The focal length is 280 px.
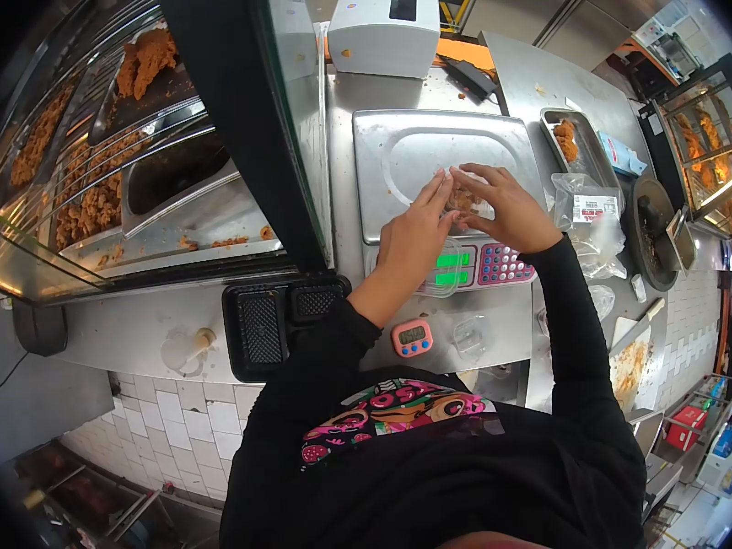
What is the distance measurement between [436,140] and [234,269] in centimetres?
36.4

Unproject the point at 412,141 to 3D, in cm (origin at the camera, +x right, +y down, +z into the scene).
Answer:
(7.3, -21.4, 41.3)

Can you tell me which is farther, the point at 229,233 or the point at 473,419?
the point at 229,233

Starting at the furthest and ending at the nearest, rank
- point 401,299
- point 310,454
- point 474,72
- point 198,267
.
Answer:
1. point 474,72
2. point 198,267
3. point 401,299
4. point 310,454

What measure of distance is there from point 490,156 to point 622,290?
55.6cm

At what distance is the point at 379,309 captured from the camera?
0.311 metres

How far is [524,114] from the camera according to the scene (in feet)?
1.750

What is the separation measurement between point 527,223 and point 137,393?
188.8cm

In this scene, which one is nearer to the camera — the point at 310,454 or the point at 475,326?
the point at 310,454

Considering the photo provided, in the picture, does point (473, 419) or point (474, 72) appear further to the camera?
point (474, 72)

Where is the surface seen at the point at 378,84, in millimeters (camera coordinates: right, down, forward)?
(25, -437, 540)

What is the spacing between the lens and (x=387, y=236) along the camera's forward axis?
33.8 centimetres

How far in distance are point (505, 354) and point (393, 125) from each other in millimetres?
479

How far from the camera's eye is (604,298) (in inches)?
17.90

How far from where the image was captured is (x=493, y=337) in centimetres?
50.5

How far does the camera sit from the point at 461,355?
0.498 m

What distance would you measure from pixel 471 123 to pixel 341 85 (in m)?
0.319

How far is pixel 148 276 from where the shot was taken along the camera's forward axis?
13.72 inches

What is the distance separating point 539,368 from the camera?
0.506 meters

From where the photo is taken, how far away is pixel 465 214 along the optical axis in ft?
1.187

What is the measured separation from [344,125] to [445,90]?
0.825ft

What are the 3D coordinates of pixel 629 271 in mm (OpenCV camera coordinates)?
(724, -16, 520)

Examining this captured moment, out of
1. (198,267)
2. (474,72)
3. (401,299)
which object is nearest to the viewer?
(401,299)
